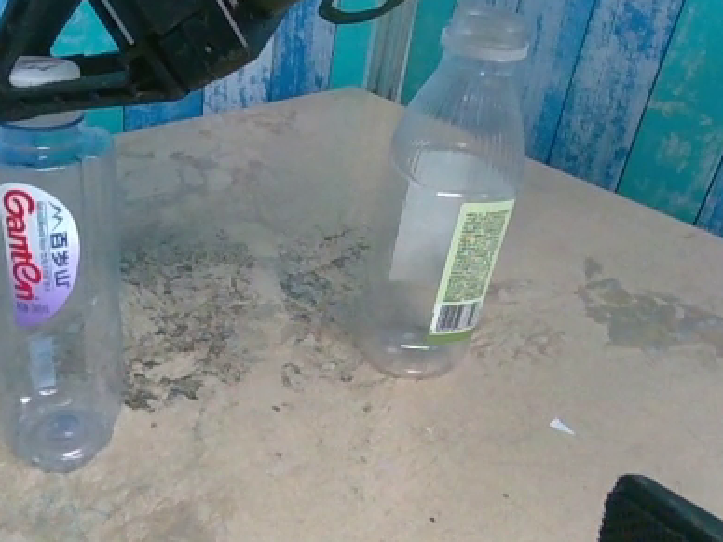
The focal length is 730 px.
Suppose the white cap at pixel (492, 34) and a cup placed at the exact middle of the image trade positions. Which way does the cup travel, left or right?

right

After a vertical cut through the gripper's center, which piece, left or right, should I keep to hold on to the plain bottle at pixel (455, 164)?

right

